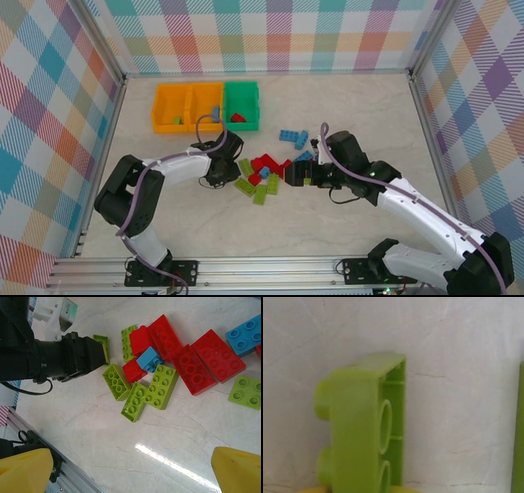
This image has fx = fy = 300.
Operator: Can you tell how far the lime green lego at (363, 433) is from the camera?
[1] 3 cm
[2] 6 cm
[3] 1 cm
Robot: 2
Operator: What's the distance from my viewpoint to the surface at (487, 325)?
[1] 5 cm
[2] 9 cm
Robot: 2
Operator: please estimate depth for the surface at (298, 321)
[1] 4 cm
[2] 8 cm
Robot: 2
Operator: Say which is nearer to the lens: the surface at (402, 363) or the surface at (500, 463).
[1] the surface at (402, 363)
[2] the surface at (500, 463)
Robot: 1
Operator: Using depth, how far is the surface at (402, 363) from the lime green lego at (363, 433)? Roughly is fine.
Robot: 3 cm
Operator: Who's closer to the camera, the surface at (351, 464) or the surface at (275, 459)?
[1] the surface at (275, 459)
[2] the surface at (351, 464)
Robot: 2
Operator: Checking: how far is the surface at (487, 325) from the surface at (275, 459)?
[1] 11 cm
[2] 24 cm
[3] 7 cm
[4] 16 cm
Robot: 3
